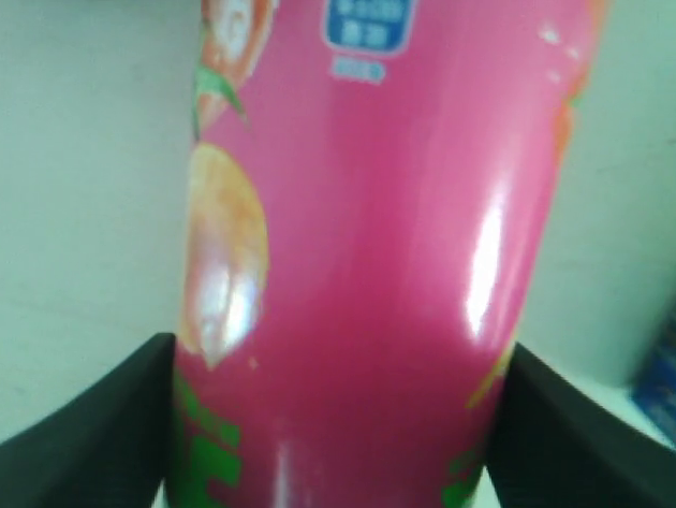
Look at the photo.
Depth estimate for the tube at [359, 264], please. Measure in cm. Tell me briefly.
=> About 7.7 cm.
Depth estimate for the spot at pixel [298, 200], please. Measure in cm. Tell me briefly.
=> About 7.6 cm.
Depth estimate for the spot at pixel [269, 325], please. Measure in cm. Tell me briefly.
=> About 8.0 cm.
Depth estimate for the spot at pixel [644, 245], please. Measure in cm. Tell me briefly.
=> About 15.7 cm.
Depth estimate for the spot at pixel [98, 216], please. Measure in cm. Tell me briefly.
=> About 13.6 cm.
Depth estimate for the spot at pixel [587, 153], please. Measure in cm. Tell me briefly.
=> About 14.3 cm.
